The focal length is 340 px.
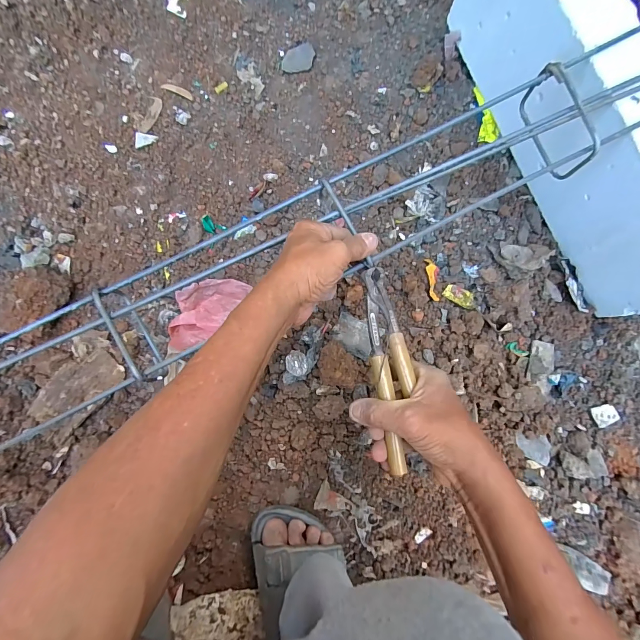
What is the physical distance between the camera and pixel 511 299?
546 mm

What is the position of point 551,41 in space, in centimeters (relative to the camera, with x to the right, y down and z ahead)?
(30.7, -36.9, 45.5)

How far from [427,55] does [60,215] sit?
2.355 ft

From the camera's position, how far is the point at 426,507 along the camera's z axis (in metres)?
0.540

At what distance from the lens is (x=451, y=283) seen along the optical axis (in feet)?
1.925

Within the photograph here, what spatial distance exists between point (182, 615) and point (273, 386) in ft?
1.118

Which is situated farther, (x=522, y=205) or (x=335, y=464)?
(x=522, y=205)

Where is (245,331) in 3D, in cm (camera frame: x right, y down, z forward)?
(-6.1, 0.9, 28.0)

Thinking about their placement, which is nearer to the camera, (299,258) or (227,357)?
(227,357)

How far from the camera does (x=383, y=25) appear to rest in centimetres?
63.7

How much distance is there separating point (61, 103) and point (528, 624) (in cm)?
97.2

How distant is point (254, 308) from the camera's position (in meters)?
0.293

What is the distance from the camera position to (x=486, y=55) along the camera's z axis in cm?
57.9

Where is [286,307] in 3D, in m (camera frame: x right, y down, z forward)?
(-0.031, -0.011, 0.310)

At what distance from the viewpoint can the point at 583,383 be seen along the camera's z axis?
0.585 m

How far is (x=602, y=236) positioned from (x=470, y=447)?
1.398 ft

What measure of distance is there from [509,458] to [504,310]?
0.236 meters

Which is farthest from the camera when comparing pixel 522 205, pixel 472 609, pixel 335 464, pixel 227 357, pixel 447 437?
pixel 522 205

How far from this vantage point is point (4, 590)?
0.160 m

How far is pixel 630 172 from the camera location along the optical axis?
1.419 ft

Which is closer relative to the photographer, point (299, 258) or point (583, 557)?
point (299, 258)

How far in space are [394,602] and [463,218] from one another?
0.583 metres

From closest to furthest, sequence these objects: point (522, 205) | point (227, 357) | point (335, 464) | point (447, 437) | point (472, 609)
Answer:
1. point (472, 609)
2. point (227, 357)
3. point (447, 437)
4. point (335, 464)
5. point (522, 205)
